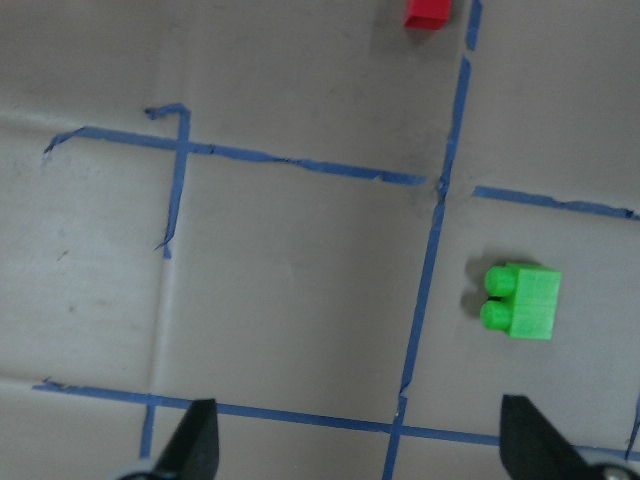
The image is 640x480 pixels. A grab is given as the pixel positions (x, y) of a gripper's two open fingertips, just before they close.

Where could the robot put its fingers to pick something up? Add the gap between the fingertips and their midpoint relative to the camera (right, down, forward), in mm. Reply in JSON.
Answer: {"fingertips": [[467, 311], [551, 260]], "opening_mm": 89, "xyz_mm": [174, 41, 428]}

